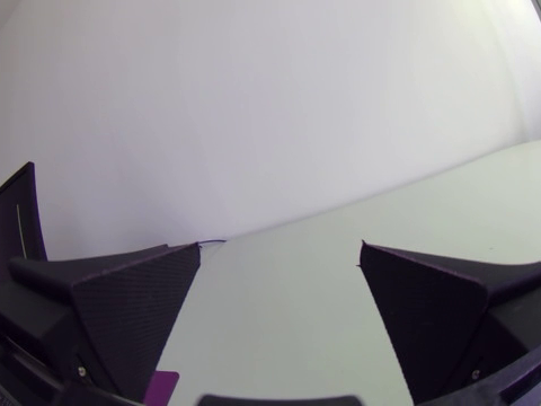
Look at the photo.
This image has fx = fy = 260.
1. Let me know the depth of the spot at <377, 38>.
0.634 m.
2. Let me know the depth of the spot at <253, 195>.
0.808 m.
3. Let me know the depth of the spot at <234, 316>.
0.415 m.
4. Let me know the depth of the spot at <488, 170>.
0.553 m.
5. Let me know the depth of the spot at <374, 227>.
0.561 m.
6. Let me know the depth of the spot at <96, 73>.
0.728 m.
